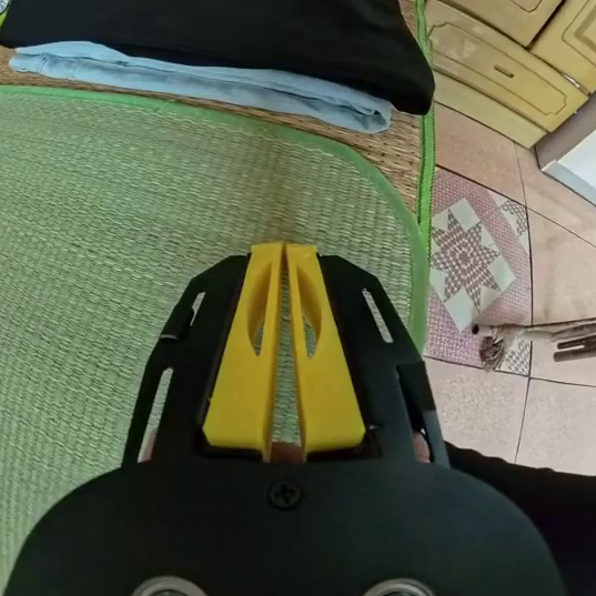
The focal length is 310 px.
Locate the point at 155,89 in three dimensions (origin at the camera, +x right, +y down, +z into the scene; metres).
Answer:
(-0.084, -0.121, 0.147)

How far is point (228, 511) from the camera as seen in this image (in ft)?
0.16

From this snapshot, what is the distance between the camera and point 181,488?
51 millimetres

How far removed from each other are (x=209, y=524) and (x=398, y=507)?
34 millimetres

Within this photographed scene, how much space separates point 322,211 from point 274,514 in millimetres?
128

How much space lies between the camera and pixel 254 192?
144 mm

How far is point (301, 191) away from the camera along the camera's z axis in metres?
0.15

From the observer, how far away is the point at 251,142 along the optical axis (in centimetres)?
14.9

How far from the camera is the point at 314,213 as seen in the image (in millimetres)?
147

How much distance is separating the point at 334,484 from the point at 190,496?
0.03 meters

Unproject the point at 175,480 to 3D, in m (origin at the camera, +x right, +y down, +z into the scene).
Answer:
(-0.023, 0.035, 0.052)

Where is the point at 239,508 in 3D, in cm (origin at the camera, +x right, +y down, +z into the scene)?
(-1.0, 3.8, 4.9)

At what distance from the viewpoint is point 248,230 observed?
0.14 metres

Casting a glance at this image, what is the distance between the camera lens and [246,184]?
0.473 feet

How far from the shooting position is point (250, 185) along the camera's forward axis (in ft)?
0.47
